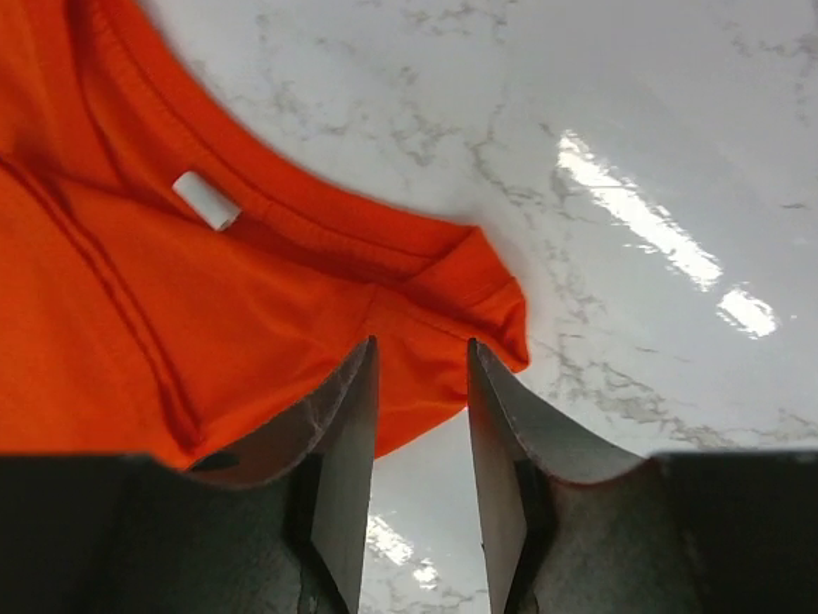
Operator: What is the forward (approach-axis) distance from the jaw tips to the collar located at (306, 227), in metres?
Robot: 0.077 m.
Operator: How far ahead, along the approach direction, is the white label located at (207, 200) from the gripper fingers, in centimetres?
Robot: 8.4 cm.
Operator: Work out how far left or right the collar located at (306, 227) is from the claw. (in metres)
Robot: Left: 0.046 m.
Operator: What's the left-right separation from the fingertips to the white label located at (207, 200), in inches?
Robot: Left: 3.3 in.
